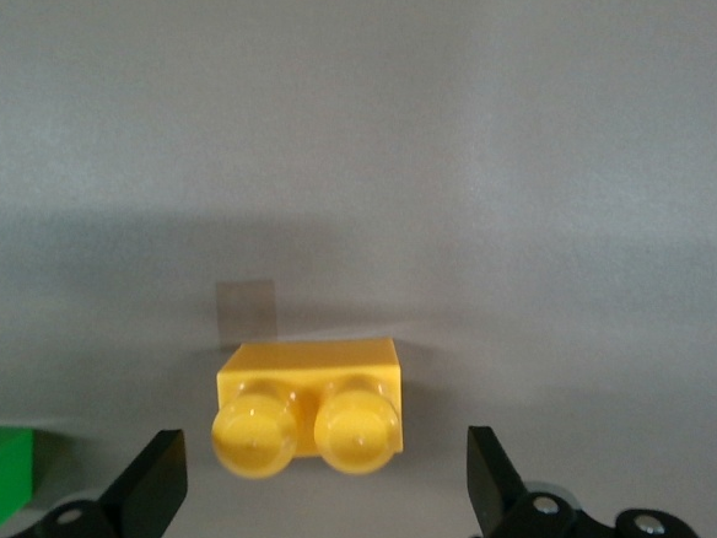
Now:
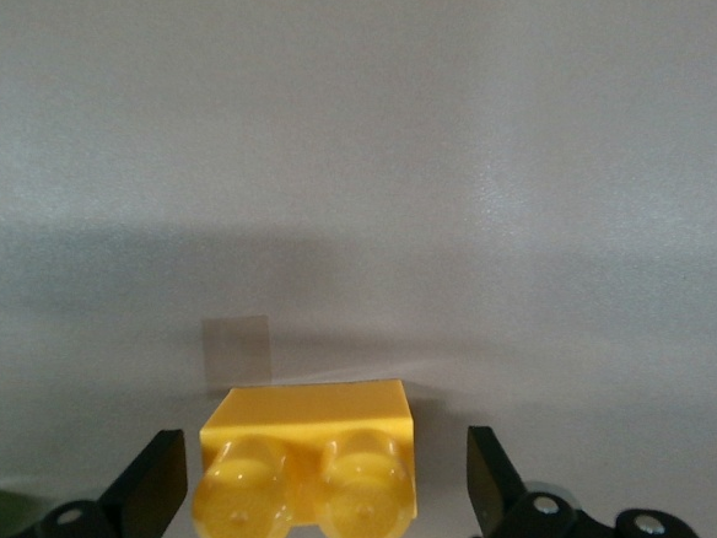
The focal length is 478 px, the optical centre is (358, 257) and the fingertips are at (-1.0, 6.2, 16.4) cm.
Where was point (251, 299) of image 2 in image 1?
[259, 265]
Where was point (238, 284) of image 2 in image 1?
[248, 252]
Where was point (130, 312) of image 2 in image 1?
[151, 276]
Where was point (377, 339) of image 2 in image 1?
[372, 303]
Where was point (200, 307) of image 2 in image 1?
[214, 273]
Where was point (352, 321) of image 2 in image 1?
[350, 286]
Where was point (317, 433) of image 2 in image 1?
[318, 377]
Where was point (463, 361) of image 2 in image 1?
[448, 322]
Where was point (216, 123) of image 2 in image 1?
[228, 107]
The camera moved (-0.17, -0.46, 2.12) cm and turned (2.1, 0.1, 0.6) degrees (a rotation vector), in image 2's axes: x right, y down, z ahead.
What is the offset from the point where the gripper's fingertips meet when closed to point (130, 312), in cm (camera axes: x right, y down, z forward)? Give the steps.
In image 1: (151, 276)
Lens distortion: small
Without the rotation = (151, 276) rotated by (-2.1, -0.1, -0.6) degrees = (150, 296)
Disparity in x = 150 - 130 = 20 px
Pixels from centre = 150 - 358 = -208 px
Depth = (focal length * move right - pixels from centre * move ahead) / disparity = (478 * (-0.17) - (-208) * 2.12) / 20 = (-81.26 - (-440.96)) / 20 = 359.7 / 20 = 18.0 cm
Right of the camera = (x - centre x) * depth / focal length = (130 - 358) * 18.0 / 478 = -8.6 cm
Down from the camera = (y - centre y) * depth / focal length = (312 - 257) * 18.0 / 478 = 2.1 cm
Offset = (right, down, depth) - fingertips = (-8.6, 2.1, 18.0) - (-1.0, 6.2, 16.4) = (-7.6, -4.1, 1.6) cm
If I closed now, would that point be between the fingertips? no
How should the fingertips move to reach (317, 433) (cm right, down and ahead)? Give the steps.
In image 1: (318, 377)
Lens distortion: small
Without the rotation = (318, 377) rotated by (-2.1, -0.1, -0.6) degrees = (318, 396)
Disparity in y = 396 - 433 = -37 px
Pixels from centre = 396 - 257 = 139 px
Depth = (focal length * move down - pixels from centre * move ahead) / disparity = (478 * (-0.46) - 139 * 2.12) / (-37) = (-219.88 - 294.68) / (-37) = -514.56 / (-37) = 13.9 cm
Right of the camera = (x - centre x) * depth / focal length = (317 - 358) * 13.9 / 478 = -1.2 cm
Down from the camera = (y - centre y) * depth / focal length = (433 - 257) * 13.9 / 478 = 5.1 cm
Offset = (right, down, depth) - fingertips = (-1.2, 5.1, 13.9) - (-1.0, 6.2, 16.4) = (-0.2, -1.1, -2.5) cm
If I closed now, would that point be between the fingertips? maybe
